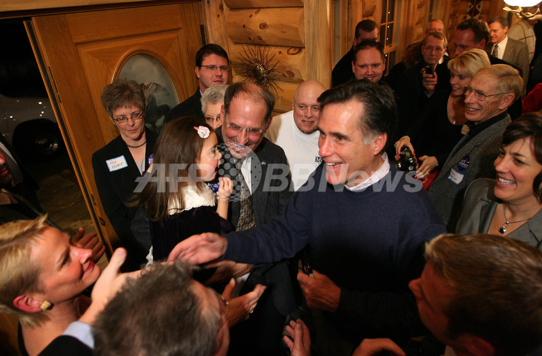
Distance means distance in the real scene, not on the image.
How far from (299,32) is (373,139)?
6.66 ft

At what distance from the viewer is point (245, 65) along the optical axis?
12.2 feet

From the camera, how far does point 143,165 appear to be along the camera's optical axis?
99.1 inches

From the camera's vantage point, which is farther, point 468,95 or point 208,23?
point 208,23

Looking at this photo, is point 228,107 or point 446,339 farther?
point 228,107

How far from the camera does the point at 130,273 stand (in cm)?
110

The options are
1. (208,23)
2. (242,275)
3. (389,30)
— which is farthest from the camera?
(389,30)

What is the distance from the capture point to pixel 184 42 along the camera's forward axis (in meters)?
3.41

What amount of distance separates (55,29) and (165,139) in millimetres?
1612

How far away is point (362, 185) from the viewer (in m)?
1.50

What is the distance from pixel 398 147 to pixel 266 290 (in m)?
1.75

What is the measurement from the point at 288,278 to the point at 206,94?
170cm

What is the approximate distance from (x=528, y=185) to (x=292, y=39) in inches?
96.2

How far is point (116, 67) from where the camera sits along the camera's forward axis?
289 cm

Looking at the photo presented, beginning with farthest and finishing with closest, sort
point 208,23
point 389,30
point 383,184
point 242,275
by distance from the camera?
point 389,30
point 208,23
point 242,275
point 383,184

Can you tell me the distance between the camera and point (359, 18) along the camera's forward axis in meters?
5.27

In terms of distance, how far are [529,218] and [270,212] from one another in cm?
153

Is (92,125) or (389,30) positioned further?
(389,30)

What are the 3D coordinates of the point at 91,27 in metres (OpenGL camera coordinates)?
(-1.56, 1.31, -2.65)

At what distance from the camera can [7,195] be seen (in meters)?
2.10

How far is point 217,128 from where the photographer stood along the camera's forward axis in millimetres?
2451

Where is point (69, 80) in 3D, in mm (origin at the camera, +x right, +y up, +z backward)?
(-1707, 831, -2597)

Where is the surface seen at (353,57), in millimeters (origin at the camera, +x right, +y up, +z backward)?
(957, 1394, -3456)
